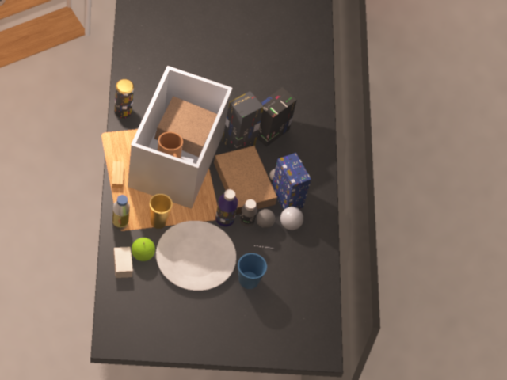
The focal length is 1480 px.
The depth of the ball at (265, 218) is 4.27 m.
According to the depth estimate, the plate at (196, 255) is 4.23 m from the camera.
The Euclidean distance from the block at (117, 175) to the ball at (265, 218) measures 0.45 m.
